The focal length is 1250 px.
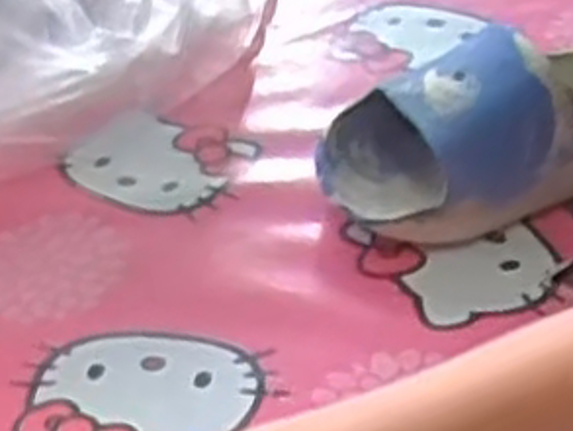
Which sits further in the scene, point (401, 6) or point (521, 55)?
point (401, 6)

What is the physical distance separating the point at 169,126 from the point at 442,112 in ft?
0.459

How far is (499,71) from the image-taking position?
50.9 cm

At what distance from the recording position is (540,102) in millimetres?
504

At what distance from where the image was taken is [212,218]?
0.535 meters

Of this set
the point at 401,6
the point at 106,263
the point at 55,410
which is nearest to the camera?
the point at 55,410

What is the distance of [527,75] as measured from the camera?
503mm

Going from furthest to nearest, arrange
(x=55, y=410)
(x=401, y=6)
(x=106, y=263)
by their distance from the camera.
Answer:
(x=401, y=6)
(x=106, y=263)
(x=55, y=410)

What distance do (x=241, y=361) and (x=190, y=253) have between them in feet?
0.219

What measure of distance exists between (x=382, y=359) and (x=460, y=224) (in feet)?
0.240

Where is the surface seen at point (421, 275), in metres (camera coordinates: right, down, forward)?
(0.053, 0.023, 0.504)

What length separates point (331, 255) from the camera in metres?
0.515

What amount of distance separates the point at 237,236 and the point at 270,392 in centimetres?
9.0

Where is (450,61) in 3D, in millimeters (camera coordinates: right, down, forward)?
(69, -65, 533)

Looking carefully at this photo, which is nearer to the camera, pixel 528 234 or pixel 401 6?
pixel 528 234

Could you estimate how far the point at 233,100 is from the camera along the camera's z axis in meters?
0.605

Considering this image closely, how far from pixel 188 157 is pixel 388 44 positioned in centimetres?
13.6

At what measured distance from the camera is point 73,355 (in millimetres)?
474

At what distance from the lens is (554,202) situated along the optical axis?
1.750 feet

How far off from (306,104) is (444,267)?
5.14 inches

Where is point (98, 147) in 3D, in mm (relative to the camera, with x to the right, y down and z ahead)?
(-88, -31, 577)

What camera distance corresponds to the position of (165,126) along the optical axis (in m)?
0.590
